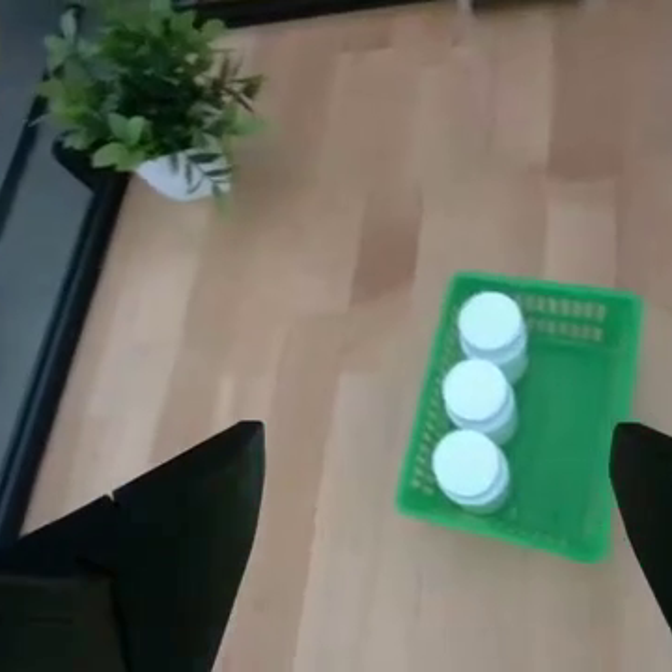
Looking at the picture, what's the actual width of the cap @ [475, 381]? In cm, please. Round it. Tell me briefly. The physical width of the cap @ [475, 381] comes out to 4 centimeters.
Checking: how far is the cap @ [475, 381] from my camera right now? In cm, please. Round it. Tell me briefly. The distance between the lens and the cap @ [475, 381] is 34 centimeters.
